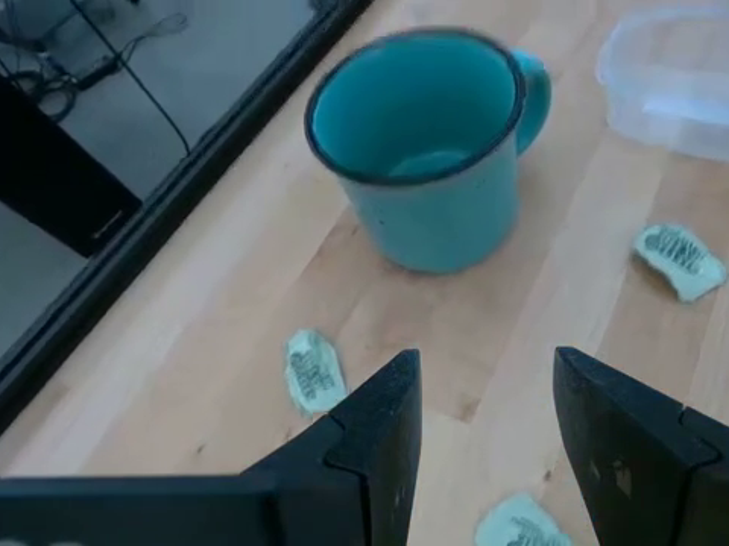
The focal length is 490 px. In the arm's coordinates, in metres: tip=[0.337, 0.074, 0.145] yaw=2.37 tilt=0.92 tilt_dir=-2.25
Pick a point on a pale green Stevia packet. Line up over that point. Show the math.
Pale green Stevia packet: pixel (675, 252)
Where the gripper would land: (497, 484)
Gap right in the image ≈ 0.107 m
Gap up in the image ≈ 0.118 m
Image right, in the arm's axes = (cos(yaw), sin(yaw)) = (cos(2.37), sin(2.37)) = (-0.717, 0.697)
Image up, in the arm's axes = (-sin(yaw), cos(yaw)) = (-0.697, -0.717)
Move = gap right × image right + gap up × image up = 0.107 × (-0.717, 0.697) + 0.118 × (-0.697, -0.717) = (-0.159, -0.010) m
New position = tip + move = (0.337, 0.074) + (-0.159, -0.010) = (0.178, 0.064) m
Distance to move = √((-0.159)² + (-0.010)²) = 0.159 m
Lined up already (within 0.02 m)? 0.159 ≥ 0.02, so no
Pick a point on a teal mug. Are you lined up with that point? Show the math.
Teal mug: pixel (429, 106)
Where the gripper would land: (497, 484)
Gap right in the image ≈ -0.028 m
Gap up in the image ≈ 0.211 m
Image right, in the arm's axes = (cos(yaw), sin(yaw)) = (cos(2.37), sin(2.37)) = (-0.717, 0.697)
Image up, in the arm's axes = (-sin(yaw), cos(yaw)) = (-0.697, -0.717)
Move = gap right × image right + gap up × image up = -0.028 × (-0.717, 0.697) + 0.211 × (-0.697, -0.717) = (-0.127, -0.171) m
New position = tip + move = (0.337, 0.074) + (-0.127, -0.171) = (0.210, -0.097) m
Distance to move = √((-0.127)² + (-0.171)²) = 0.213 m
Lined up (within 0.02 m)? 0.213 ≥ 0.02, so no
